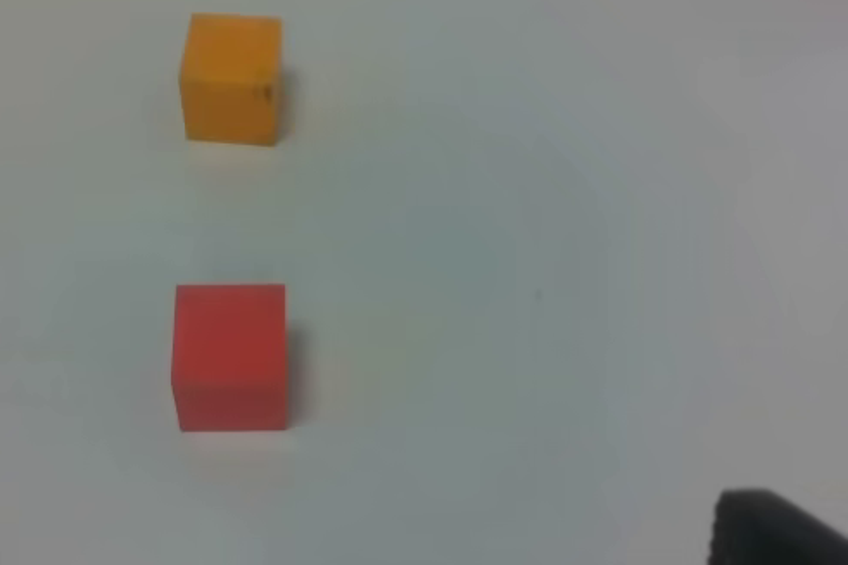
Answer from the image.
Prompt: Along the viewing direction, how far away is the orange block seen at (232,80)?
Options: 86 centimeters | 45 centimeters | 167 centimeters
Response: 45 centimeters

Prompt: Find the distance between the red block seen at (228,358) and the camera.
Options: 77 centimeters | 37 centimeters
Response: 37 centimeters

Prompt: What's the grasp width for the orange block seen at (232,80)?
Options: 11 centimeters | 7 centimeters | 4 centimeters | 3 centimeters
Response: 4 centimeters

